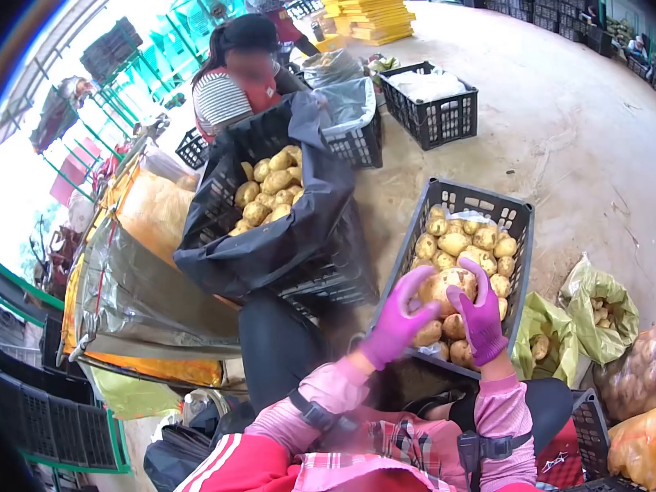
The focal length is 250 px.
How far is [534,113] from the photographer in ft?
3.153

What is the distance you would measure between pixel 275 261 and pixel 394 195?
0.710 m

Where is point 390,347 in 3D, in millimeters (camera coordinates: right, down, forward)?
(89, 147, 338)

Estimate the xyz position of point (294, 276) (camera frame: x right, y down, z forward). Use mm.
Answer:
(-84, 76, 625)

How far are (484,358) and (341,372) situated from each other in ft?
0.690

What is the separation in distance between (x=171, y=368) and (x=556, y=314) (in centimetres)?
125.9

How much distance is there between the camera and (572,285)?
0.526 metres

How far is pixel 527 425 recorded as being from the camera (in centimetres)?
20.3

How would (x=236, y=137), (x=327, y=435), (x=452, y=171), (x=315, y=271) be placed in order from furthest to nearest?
1. (x=452, y=171)
2. (x=236, y=137)
3. (x=315, y=271)
4. (x=327, y=435)

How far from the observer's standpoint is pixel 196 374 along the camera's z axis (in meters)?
0.815

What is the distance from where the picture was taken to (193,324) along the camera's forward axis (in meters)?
0.558

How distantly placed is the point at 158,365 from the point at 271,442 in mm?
670

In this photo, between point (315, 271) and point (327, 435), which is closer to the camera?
point (327, 435)

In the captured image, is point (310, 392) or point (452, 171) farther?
point (452, 171)

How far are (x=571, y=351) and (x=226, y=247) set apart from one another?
84.4 centimetres

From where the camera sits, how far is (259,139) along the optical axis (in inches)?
28.96

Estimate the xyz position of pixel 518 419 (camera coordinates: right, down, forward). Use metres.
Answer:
(0.260, 0.238, 0.209)

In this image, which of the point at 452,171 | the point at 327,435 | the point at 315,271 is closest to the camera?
the point at 327,435

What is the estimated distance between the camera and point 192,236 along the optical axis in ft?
1.769

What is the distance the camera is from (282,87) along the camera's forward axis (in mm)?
1012

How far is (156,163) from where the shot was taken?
745 millimetres

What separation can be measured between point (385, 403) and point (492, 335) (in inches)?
22.82

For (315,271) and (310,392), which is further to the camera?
(315,271)
